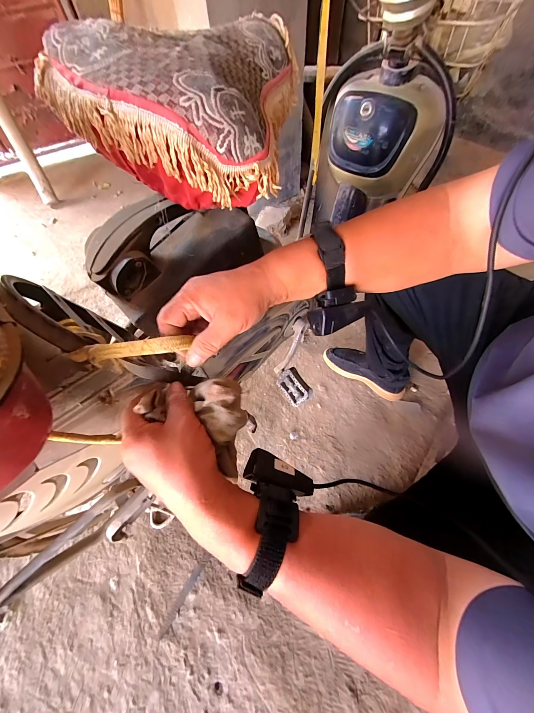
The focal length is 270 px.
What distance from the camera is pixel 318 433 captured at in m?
0.809

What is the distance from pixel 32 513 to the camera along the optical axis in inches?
12.64

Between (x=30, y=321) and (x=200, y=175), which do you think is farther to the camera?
(x=30, y=321)

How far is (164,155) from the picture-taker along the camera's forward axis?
219 mm

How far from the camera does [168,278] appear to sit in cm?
35.4

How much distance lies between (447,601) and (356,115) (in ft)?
2.568

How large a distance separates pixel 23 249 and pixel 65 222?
0.946 feet

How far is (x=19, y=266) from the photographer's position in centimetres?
129.9

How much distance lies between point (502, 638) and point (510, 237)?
0.912 ft

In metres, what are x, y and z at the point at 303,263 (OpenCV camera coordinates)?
(0.037, -0.094, 0.273)

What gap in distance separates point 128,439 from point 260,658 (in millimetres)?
653

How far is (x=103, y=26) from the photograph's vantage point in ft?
0.744

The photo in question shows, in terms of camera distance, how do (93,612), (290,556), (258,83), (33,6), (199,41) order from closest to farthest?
(290,556) < (199,41) < (258,83) < (93,612) < (33,6)

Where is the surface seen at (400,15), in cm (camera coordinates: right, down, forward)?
(22.4, -57.1, 45.1)

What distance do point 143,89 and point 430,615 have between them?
0.428 m

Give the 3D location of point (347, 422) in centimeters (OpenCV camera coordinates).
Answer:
(24.4, 19.9, 81.5)

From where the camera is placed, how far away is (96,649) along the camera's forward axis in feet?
1.889

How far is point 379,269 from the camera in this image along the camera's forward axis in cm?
28.7

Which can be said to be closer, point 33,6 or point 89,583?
point 89,583

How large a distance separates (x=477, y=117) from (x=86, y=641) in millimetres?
1990

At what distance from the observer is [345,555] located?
214 millimetres

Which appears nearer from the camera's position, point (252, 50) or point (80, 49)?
point (80, 49)

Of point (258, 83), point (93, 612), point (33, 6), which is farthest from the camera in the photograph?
point (33, 6)
